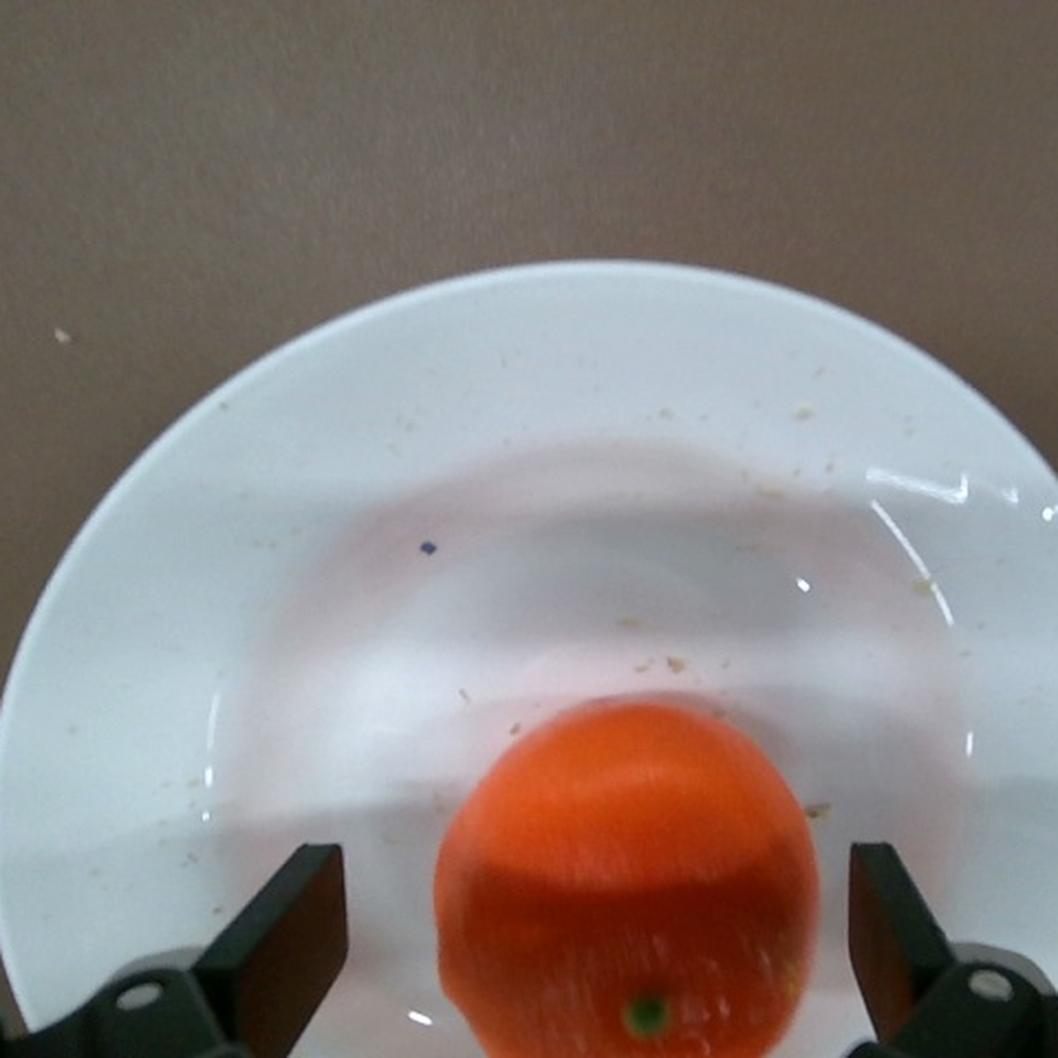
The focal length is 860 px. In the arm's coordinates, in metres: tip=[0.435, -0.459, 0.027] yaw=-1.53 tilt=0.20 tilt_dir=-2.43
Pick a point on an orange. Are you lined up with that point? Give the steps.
Orange: at (631, 884)
Where the gripper would land: (599, 860)
Gap right in the image ≈ 0.004 m
Gap up in the image ≈ 0.012 m (measured parallel to the ground, though from here the point appears below the landing spot)
Image right, in the arm's axes = (cos(yaw), sin(yaw)) = (cos(-1.53), sin(-1.53)) = (0.041, -0.999)
Image up, in the arm's axes = (-sin(yaw), cos(yaw)) = (0.999, 0.041)
Move = gap right · image right + gap up · image up = 0.004 · (0.041, -0.999) + 0.012 · (0.999, 0.041) = (0.012, -0.004) m
Target = tip + move = (0.435, -0.459) + (0.012, -0.004) = (0.447, -0.463) m
Length of the move = √(0.012² + (-0.004)²) = 0.013 m
Lined up (within 0.02 m)? 0.013 < 0.02, so yes
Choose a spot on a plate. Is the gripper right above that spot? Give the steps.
Plate: at (560, 441)
Where the gripper would land: (599, 860)
Gap right in the image ≈ -0.004 m
Gap up in the image ≈ 0.078 m
Image right, in the arm's axes = (cos(yaw), sin(yaw)) = (cos(-1.53), sin(-1.53)) = (0.041, -0.999)
Image up, in the arm's axes = (-sin(yaw), cos(yaw)) = (0.999, 0.041)
Move = gap right · image right + gap up · image up = -0.004 · (0.041, -0.999) + 0.078 · (0.999, 0.041) = (0.078, 0.007) m
Target = tip + move = (0.435, -0.459) + (0.078, 0.007) = (0.513, -0.452) m
Length of the move = √(0.078² + 0.007²) = 0.078 m
Lined up (within 0.02 m)? 0.078 ≥ 0.02, so no
